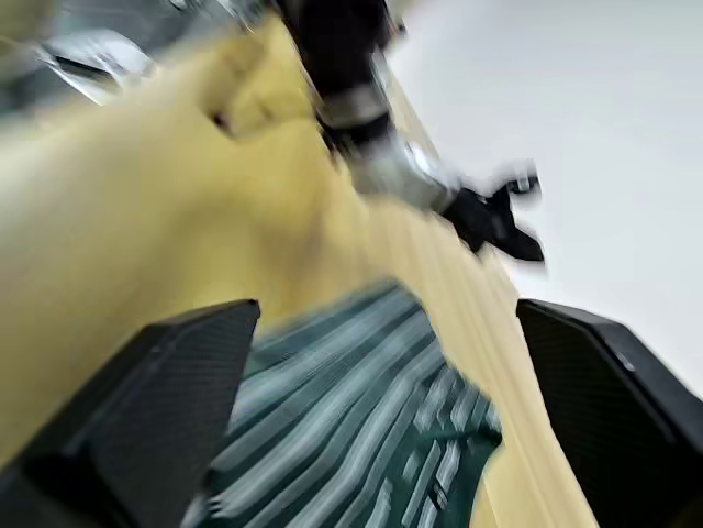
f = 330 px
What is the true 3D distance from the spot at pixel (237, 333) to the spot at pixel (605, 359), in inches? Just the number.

3.2

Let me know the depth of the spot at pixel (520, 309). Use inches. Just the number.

3.8

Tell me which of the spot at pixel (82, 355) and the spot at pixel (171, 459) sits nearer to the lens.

spot at pixel (171, 459)

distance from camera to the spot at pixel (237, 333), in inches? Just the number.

3.5

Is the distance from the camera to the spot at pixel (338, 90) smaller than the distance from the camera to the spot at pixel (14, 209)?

no

